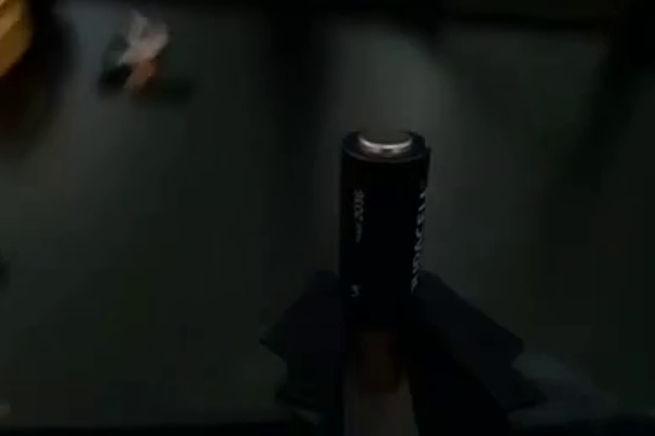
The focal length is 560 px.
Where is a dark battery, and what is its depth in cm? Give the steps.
Pixel: (386, 156)
Endpoints: (340, 227), (421, 230)
Size in the image = √((421 - 340)² + (230 - 227)²) = 81 px
Real size ≈ 1.3 cm
Distance = focal length × real size / size in the image = 560 × 1.3 / 81 = 9.0 cm
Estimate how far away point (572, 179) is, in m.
0.396
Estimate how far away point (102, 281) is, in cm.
32.4
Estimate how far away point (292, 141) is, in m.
0.419
